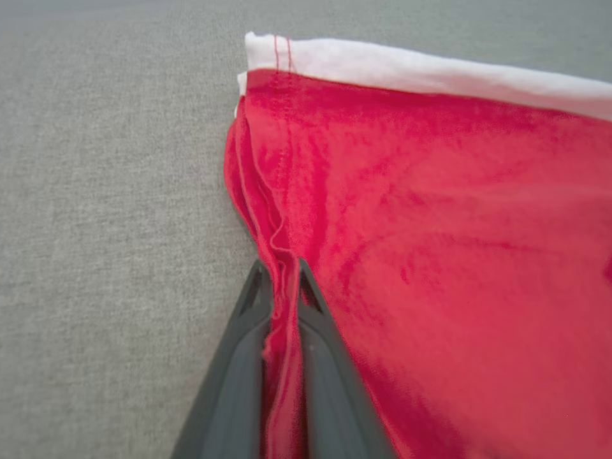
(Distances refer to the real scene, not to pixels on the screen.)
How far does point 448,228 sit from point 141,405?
114 millimetres

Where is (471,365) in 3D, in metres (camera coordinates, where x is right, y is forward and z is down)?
(0.047, 0.093, 0.039)

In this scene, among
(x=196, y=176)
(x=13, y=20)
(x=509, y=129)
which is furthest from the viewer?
(x=13, y=20)

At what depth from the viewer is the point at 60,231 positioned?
0.353 feet

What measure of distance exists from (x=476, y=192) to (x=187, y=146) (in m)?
0.118

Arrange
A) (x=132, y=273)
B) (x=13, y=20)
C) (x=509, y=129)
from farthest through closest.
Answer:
(x=13, y=20) > (x=509, y=129) > (x=132, y=273)

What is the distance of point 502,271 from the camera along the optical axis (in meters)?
0.111

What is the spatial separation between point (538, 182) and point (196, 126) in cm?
14.7

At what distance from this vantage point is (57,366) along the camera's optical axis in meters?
0.088

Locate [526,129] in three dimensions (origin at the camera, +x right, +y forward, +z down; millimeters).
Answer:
(101, 146, -46)

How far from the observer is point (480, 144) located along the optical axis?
0.458 ft

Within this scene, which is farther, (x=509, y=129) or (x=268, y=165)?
(x=509, y=129)

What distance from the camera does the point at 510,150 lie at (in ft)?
0.459

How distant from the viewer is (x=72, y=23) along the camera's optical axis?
0.593 ft

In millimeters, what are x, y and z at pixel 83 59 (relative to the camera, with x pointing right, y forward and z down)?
(-121, 158, -93)

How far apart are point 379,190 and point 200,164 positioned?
7.2 centimetres

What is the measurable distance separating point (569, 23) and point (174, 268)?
1.035 ft

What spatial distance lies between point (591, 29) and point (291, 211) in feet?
0.923

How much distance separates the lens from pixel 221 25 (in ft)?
0.603

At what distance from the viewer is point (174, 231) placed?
0.364 feet

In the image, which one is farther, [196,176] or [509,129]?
[509,129]

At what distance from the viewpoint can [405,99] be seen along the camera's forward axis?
145 mm
